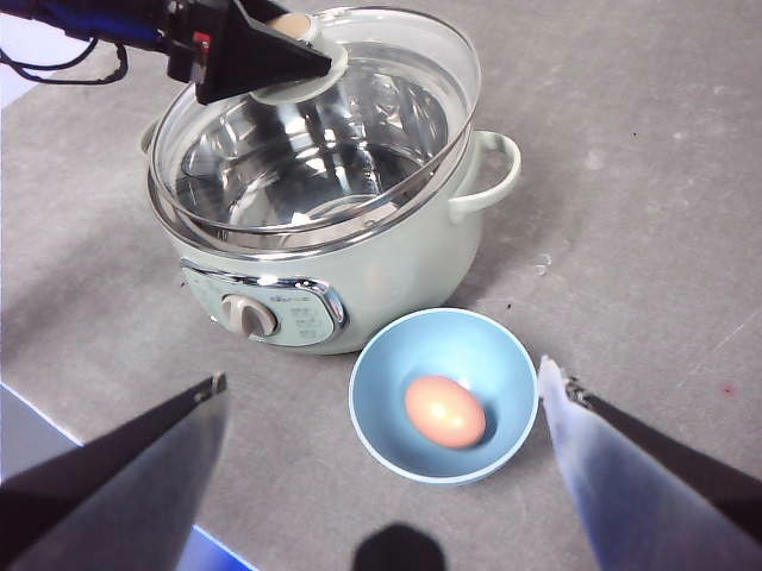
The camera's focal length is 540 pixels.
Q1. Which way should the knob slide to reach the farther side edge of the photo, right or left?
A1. right

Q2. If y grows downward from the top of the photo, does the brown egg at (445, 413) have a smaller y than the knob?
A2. no

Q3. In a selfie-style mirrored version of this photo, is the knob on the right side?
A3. yes

